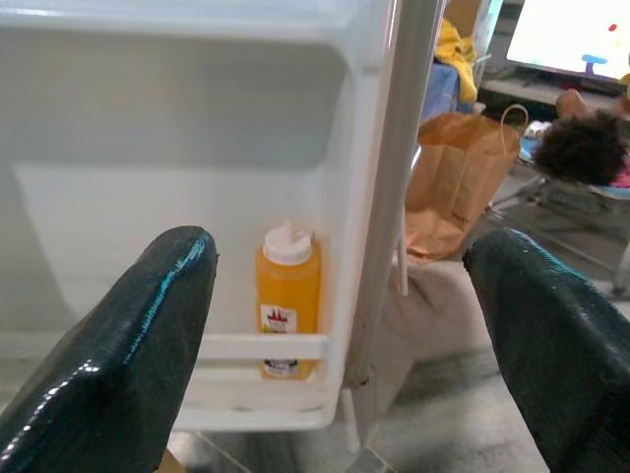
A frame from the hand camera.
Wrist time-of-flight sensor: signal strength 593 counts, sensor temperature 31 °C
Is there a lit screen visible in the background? Yes, there is.
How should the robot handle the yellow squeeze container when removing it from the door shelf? It should grip the body gently to avoid squeezing out the contents and lift it clear of the shelf's front rail.
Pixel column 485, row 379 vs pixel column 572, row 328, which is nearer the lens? Pixel column 572, row 328.
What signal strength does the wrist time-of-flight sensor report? The sensor reports a signal strength of 593 counts.
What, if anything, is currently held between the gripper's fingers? The gripper is not holding anything; its fingers are open.
